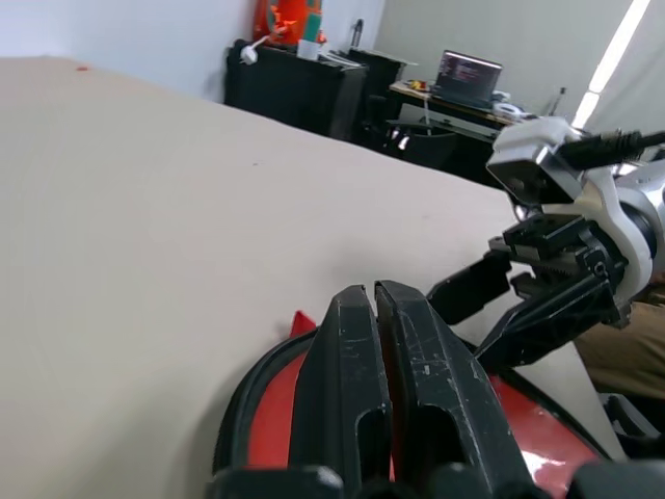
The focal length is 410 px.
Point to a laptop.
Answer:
(468,77)

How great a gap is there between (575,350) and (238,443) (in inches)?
10.84

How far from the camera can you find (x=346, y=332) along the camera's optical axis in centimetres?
7.3

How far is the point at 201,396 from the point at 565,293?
17.7 cm

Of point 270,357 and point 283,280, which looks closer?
point 270,357

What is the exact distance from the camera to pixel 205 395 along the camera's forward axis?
0.193 meters

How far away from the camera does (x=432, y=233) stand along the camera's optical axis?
0.450m

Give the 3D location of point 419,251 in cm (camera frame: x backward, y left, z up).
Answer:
(-40.0, -8.3, 0.4)

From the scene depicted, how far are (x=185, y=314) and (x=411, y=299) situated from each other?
0.186 metres

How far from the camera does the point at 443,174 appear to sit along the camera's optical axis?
2.245 ft

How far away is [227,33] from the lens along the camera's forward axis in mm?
1067

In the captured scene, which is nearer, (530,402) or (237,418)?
(237,418)

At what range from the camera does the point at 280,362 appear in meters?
0.208

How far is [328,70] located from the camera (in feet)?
3.485

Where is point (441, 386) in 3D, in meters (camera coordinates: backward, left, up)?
(-0.063, -0.016, -0.020)

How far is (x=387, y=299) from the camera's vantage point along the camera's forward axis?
0.086m

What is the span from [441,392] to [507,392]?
0.183 metres
